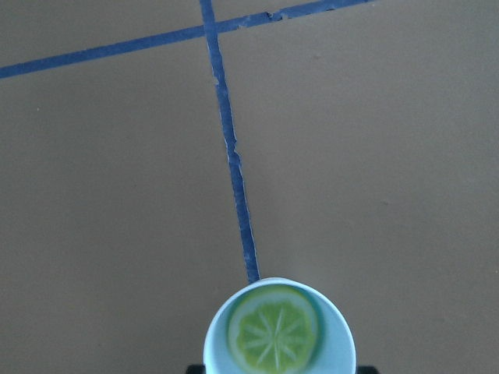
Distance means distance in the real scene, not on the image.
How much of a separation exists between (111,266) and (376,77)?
25.4 cm

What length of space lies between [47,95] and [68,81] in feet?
0.07

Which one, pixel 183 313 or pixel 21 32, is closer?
pixel 183 313

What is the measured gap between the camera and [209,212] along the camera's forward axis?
27.8 cm

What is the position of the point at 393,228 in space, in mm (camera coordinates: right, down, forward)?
(107, 32, 270)

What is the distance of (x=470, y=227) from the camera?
0.27m

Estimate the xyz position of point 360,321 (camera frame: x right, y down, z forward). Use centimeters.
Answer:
(8.0, 9.9, 26.4)

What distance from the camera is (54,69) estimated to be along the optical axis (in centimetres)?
29.7

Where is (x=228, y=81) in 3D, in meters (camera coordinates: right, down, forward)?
(-0.017, -0.083, 0.288)

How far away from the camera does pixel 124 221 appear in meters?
0.28

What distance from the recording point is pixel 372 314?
0.866ft

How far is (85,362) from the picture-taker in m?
0.27

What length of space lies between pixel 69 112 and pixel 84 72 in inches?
1.40

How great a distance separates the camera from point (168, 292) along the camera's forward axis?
274 millimetres

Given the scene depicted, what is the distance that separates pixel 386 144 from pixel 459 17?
119 millimetres

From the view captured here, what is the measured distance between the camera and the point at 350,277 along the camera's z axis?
0.27m

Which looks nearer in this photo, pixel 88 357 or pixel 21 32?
pixel 88 357

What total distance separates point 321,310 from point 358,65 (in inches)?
7.44

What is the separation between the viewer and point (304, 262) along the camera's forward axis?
270mm

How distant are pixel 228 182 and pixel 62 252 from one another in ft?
0.46
